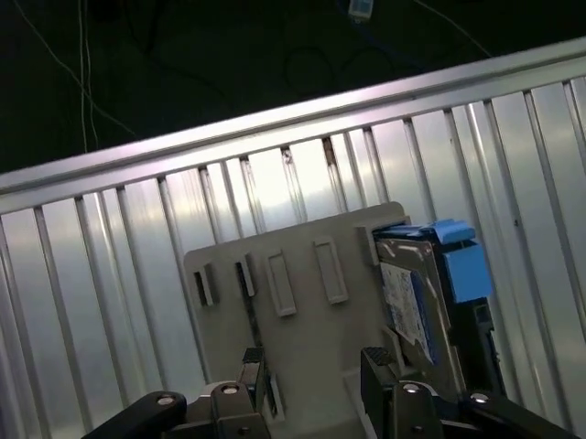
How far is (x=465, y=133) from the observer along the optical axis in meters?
0.346

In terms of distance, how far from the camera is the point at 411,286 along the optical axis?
9.14 inches

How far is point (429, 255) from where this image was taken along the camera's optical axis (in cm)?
19.1

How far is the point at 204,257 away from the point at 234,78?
0.994 m

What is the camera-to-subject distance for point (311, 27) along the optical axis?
118.0 cm

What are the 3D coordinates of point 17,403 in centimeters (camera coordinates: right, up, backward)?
(-25.3, -16.7, -33.4)

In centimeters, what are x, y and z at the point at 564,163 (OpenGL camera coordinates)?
(26.3, 5.8, -34.5)

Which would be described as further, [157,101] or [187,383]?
[157,101]

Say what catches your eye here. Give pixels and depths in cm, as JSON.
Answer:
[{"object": "floor", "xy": [184, 55], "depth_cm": 118.3}]

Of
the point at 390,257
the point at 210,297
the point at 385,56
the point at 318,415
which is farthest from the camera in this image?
the point at 385,56

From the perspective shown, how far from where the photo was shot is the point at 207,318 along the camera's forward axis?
0.332 metres

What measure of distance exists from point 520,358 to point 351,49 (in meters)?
1.093

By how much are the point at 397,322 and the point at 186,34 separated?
121.1cm

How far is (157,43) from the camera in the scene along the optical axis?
118.3 cm

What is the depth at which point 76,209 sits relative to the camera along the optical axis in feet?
1.117

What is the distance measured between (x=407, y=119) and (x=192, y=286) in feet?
0.833

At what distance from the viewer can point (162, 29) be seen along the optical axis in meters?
1.182
